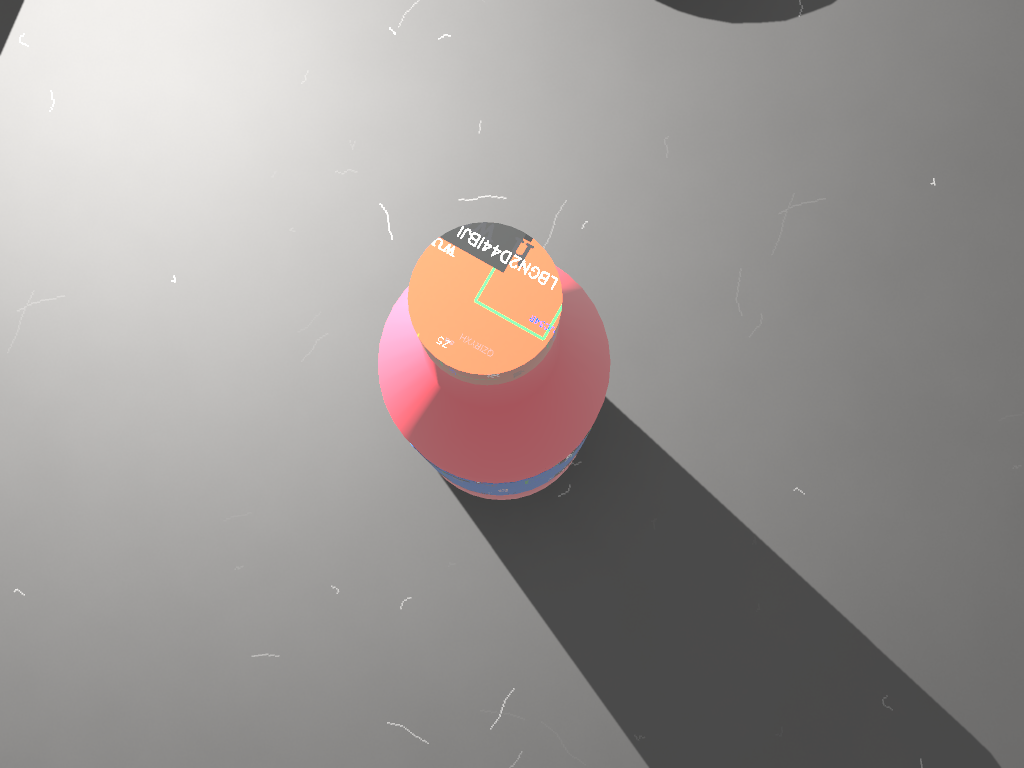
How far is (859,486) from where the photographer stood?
1.652 ft

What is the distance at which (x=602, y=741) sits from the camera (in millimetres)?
494

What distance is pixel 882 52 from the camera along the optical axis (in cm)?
52.2

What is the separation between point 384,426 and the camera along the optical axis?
1.664 feet

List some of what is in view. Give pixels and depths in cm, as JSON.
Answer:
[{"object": "bottle", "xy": [494, 362], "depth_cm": 27.6}]

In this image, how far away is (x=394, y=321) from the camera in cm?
36.2

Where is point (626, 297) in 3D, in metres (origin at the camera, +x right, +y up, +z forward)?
(0.041, 0.031, 0.512)

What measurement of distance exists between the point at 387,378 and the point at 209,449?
0.540ft

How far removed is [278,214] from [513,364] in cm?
26.1

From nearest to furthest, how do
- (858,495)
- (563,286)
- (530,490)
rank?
(563,286)
(530,490)
(858,495)

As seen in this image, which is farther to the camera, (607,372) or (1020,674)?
(1020,674)

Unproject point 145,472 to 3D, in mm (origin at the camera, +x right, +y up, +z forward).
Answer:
(-129, -31, 506)

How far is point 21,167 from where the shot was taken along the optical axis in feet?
1.703

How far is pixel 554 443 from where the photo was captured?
1.175ft

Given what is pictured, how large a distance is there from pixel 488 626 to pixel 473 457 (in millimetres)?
157

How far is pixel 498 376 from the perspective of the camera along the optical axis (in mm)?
281

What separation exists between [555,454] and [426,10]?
227mm

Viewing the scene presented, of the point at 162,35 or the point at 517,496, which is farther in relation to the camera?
the point at 162,35
